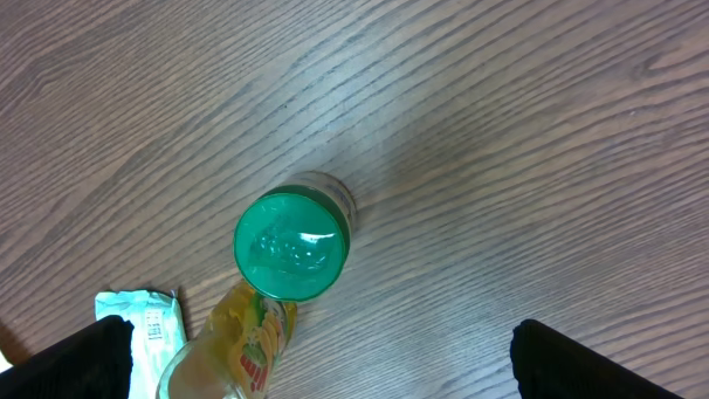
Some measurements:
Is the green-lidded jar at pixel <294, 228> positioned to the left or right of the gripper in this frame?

left

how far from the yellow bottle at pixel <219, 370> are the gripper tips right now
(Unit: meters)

0.148 m

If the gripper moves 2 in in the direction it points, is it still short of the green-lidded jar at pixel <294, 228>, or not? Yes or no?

yes

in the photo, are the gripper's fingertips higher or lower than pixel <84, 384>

higher

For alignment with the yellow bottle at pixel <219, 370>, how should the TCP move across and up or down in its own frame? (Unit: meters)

0.064 m left, 0.106 m down

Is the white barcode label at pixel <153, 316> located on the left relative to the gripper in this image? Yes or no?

yes

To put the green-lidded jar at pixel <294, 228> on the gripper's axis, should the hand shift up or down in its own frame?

down

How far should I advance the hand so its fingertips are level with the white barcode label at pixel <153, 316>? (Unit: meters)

0.167 m

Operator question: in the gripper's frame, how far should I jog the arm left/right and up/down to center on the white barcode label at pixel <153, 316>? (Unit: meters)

0.145 m left, 0.144 m down

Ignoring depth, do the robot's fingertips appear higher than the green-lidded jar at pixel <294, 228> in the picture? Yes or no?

no

